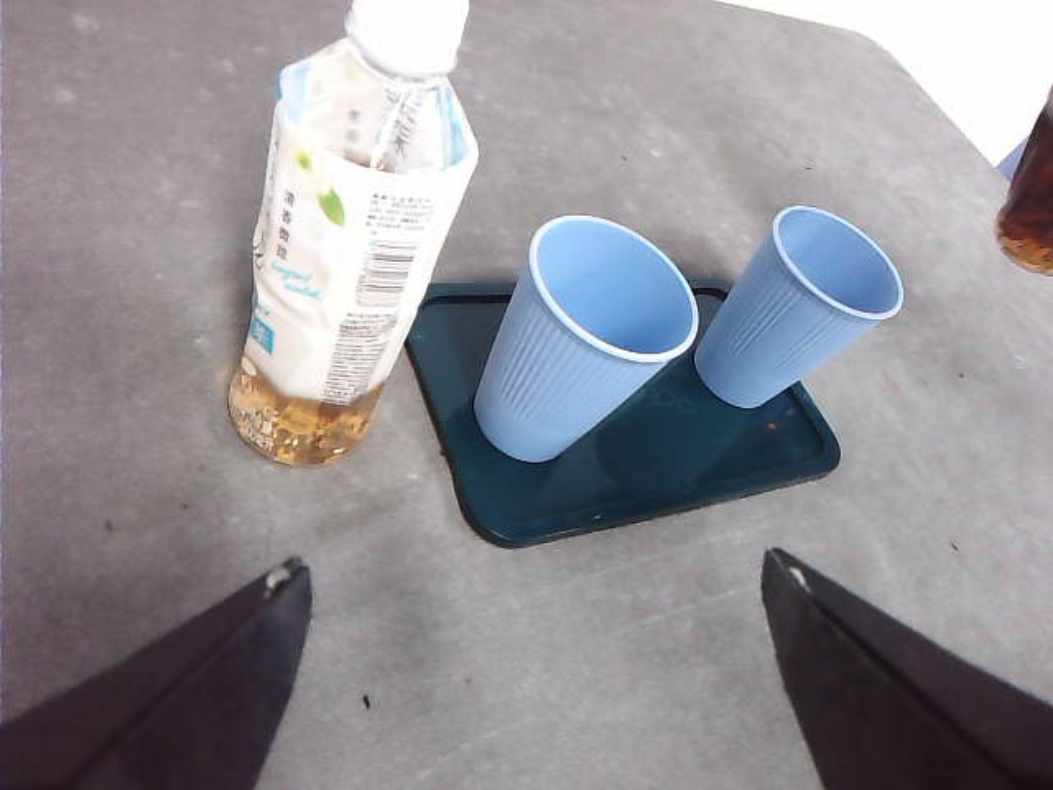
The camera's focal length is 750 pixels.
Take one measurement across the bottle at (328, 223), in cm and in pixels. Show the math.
True span ~ 6.1 cm
Edges: (261, 212), (441, 242)
Span in pixels = sqrt((441 - 261)**2 + (242 - 212)**2) = 182 px
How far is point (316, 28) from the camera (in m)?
0.56
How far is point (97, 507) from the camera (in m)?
0.31
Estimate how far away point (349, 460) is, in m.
0.37
